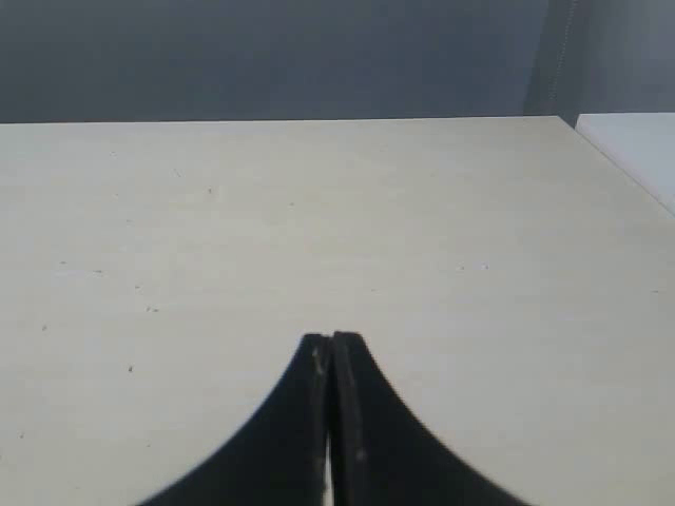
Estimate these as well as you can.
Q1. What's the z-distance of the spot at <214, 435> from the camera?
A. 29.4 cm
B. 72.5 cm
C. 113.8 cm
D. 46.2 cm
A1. A

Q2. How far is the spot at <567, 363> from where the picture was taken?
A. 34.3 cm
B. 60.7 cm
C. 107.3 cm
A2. A

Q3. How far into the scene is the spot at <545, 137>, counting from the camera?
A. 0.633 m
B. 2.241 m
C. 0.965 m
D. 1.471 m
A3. A

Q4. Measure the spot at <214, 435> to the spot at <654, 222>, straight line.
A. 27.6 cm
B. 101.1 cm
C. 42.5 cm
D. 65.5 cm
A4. C

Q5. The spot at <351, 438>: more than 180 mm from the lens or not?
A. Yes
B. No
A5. B

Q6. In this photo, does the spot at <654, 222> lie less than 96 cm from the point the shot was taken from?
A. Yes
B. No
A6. A

